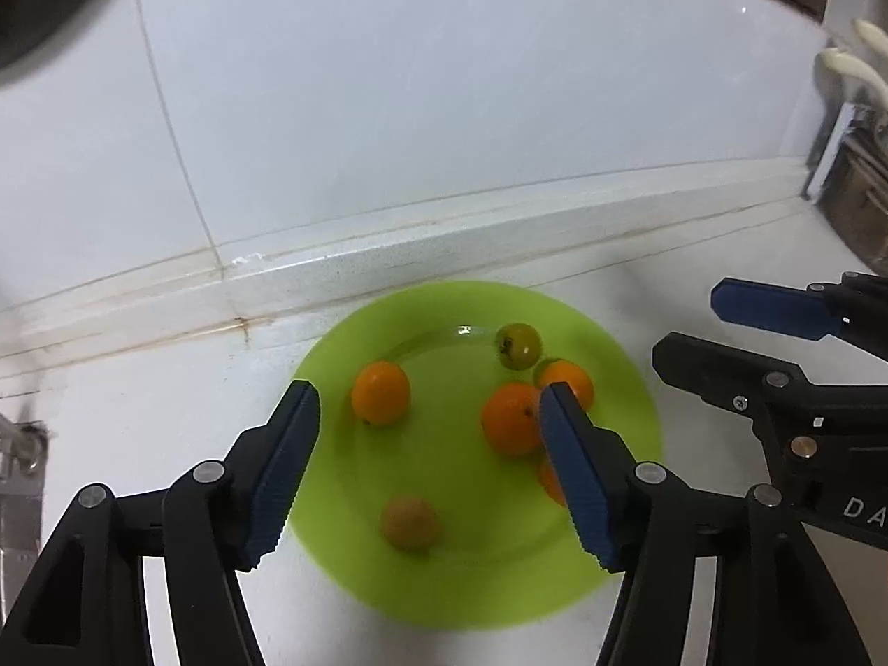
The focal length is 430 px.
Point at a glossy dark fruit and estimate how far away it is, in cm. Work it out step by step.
Location: (517, 342)
Edges: (514, 323), (524, 369)
Span in the image = √((524 − 514)² + (369 − 323)²) = 47 px
True span ≈ 2.8 cm
Depth = focal length × true span / span in the image = 430 × 2.8 / 47 = 25.6 cm
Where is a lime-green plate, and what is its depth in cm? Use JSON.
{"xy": [510, 560], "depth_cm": 17.7}
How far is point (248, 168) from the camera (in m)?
0.234
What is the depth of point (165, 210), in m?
0.231
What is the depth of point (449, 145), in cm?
26.7
